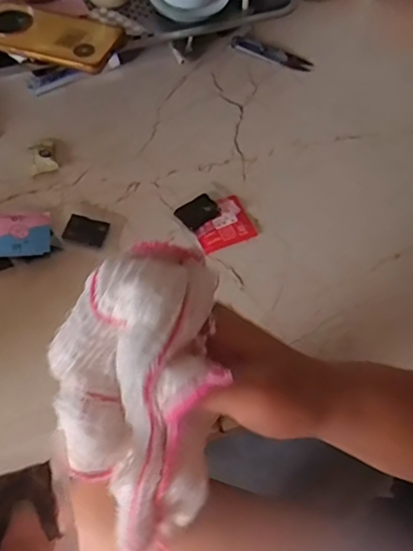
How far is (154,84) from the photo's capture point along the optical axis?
677mm

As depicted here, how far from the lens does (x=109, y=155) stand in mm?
610

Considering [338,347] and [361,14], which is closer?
[338,347]

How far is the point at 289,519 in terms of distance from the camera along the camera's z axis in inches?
17.43

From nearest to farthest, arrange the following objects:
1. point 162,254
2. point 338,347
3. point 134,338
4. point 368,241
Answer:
1. point 134,338
2. point 162,254
3. point 338,347
4. point 368,241

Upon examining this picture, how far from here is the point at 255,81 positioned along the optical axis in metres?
0.68

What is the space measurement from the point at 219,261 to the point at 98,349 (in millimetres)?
317

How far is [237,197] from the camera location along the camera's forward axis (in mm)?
580

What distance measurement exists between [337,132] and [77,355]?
50.1 cm

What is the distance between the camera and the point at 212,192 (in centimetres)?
58.4

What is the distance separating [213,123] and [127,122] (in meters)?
0.10

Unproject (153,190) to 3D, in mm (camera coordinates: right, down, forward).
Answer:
(-59, -91, 585)

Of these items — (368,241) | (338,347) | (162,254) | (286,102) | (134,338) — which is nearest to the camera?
(134,338)

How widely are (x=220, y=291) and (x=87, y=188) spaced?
193 millimetres

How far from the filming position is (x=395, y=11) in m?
0.74

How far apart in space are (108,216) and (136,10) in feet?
0.94

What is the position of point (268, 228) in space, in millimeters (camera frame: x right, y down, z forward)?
(63, -47, 565)

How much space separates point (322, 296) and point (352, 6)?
1.386ft

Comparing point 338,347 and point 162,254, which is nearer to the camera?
point 162,254

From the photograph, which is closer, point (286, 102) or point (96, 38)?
point (96, 38)

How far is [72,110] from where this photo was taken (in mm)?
637

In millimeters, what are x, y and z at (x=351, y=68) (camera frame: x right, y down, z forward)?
(174, -249, 689)

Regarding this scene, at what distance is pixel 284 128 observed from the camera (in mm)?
636
